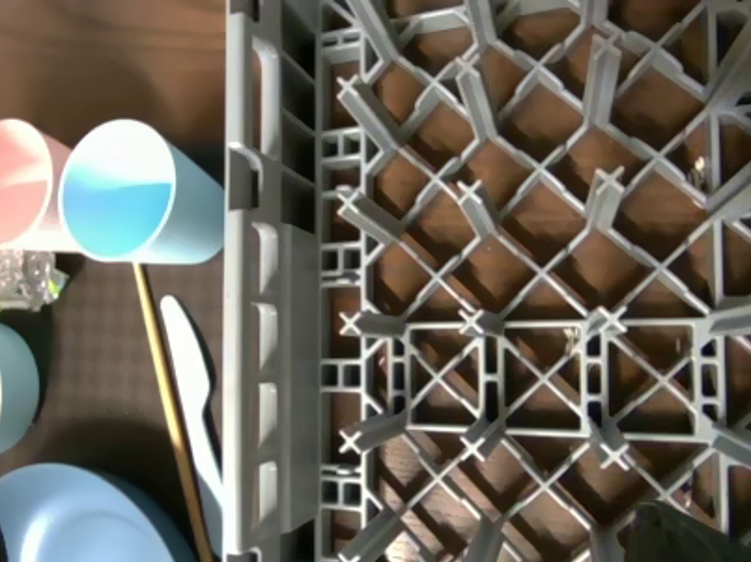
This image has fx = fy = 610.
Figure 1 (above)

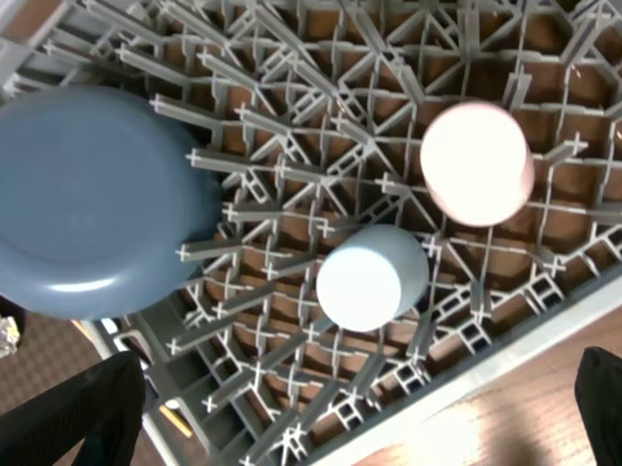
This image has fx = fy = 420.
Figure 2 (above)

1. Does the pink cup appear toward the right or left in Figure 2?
right
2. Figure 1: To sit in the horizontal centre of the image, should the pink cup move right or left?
right
